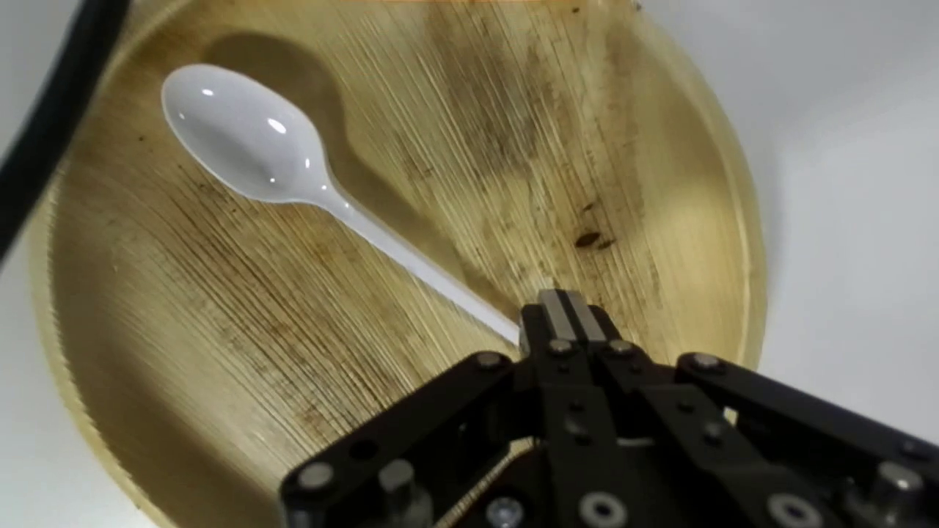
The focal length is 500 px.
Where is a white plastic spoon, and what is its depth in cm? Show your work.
Pixel: (246, 139)
Endpoints: (165, 79), (469, 288)
Span in the image = sqrt((469 - 165)^2 + (288 - 79)^2) = 369 px
Physical span ≈ 12.9 cm
Depth = focal length * physical span / span in the image = 500 * 12.9 / 369 = 17.5 cm
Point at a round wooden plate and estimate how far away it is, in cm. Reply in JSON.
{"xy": [683, 242], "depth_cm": 19.3}
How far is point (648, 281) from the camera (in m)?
0.198
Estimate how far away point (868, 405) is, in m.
0.208
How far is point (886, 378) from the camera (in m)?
0.205
